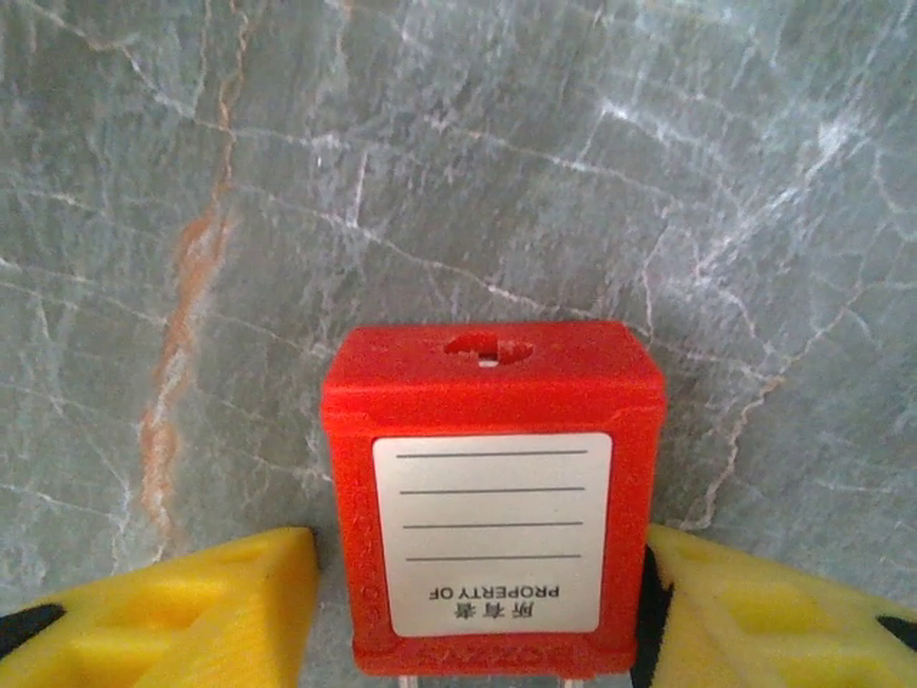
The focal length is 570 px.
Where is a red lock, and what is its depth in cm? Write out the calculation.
Location: (495, 445)
Edge pixels: (337, 499), (649, 499)
Size in the image = 649 - 337 = 312 px
Actual size: about 3.9 cm
Depth = focal length * actual size / size in the image = 570 * 3.9 / 312 = 7.1 cm
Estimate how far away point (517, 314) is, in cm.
7.9
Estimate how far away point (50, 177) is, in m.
0.07
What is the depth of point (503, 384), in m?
0.06
